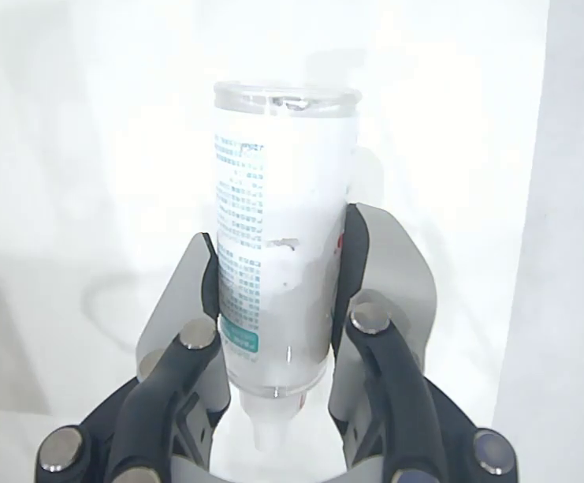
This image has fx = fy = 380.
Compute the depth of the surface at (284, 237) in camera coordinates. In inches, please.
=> 3.7 in
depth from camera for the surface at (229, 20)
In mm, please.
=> 141 mm
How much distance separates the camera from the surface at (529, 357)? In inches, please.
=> 32.0 in
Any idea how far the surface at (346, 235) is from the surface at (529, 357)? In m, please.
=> 0.895 m
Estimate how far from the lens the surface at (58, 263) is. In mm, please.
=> 203 mm
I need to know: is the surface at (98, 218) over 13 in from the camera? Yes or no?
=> no
